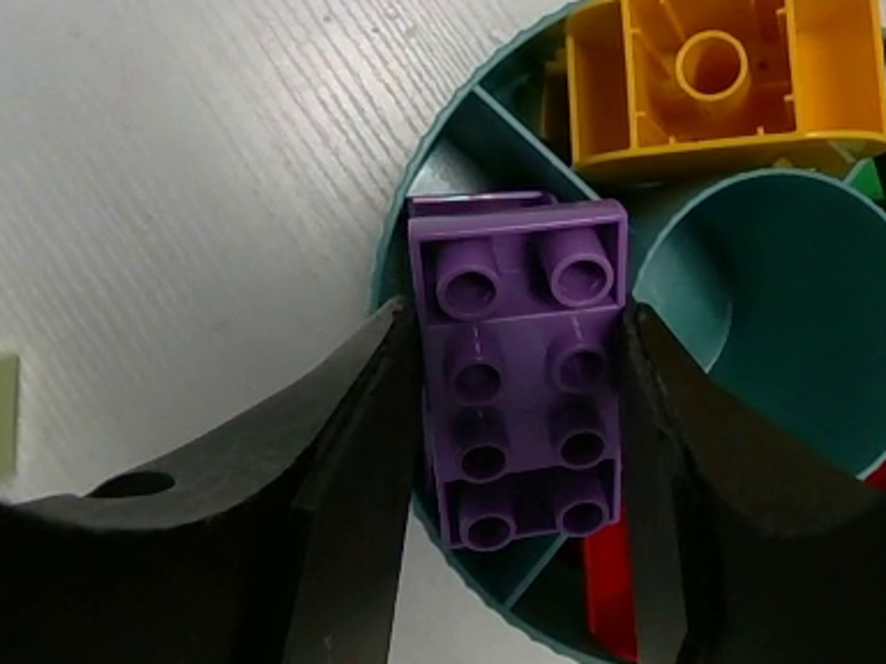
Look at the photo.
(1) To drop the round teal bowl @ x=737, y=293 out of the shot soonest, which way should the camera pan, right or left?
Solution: left
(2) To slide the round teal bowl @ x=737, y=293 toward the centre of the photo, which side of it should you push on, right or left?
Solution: right
